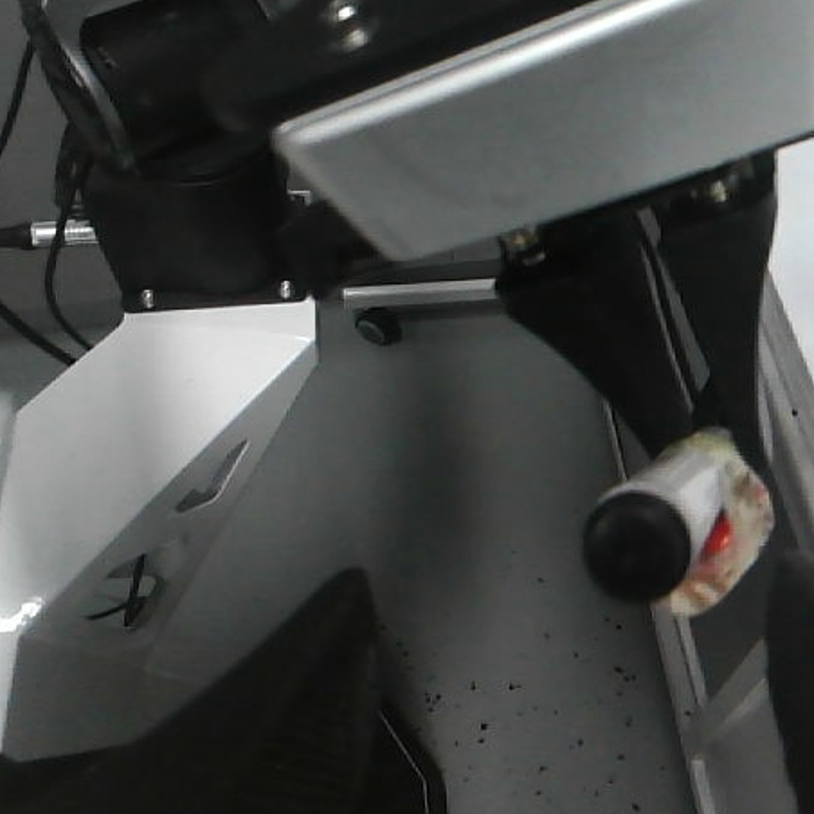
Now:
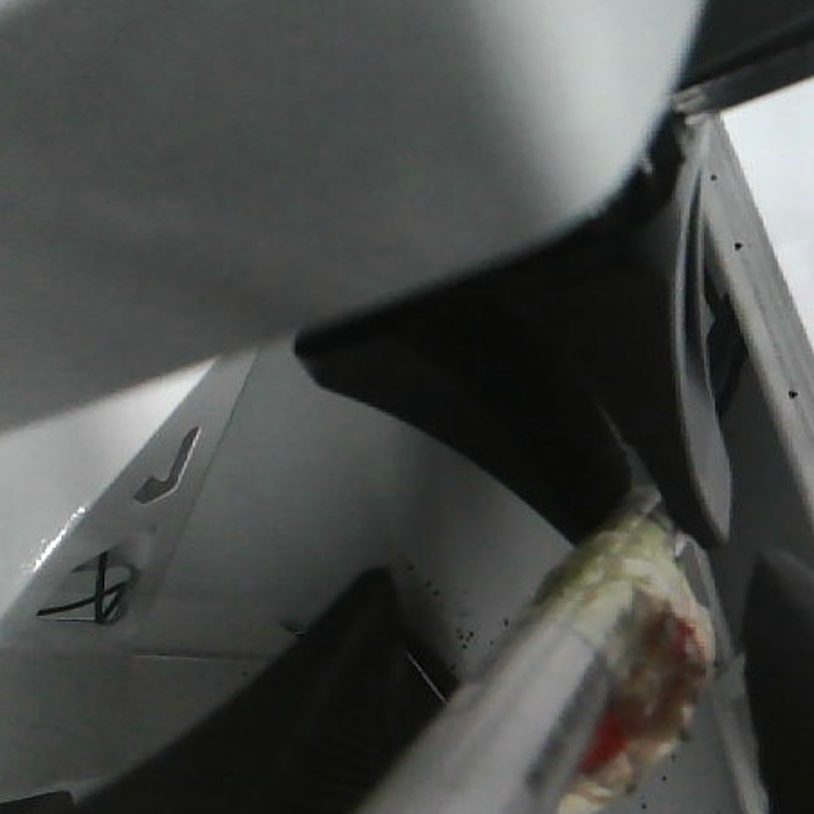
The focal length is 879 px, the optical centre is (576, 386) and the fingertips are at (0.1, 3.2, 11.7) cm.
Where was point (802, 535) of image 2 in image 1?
[802, 528]
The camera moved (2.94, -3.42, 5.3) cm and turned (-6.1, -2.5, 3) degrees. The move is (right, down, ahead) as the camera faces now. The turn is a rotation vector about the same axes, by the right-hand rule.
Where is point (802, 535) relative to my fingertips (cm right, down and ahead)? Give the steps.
In image 1: (802, 528)
Lens distortion: small
Without the rotation = (802, 528) rotated by (6.1, 2.5, -3) degrees = (845, 421)
Shift in y = 421 - 535 = -114 px
Pixels from centre = 421 - 386 = 35 px
Depth = (focal length * move down - pixels from centre * move ahead) / shift = (879 * (-3.42) - 35 * 5.3) / (-114) = (-3006.18 - 185.5) / (-114) = -3191.68 / (-114) = 28.0 cm
Right of the camera = (x - centre x) * depth / focal length = (802 - 576) * 28.0 / 879 = 7.2 cm
Down from the camera = (y - centre y) * depth / focal length = (535 - 386) * 28.0 / 879 = 4.7 cm
Offset = (right, down, depth) - fingertips = (7.2, 4.7, 28.0) - (0.1, 3.2, 11.7) = (7.1, 1.5, 16.3) cm
Between the fingers? no
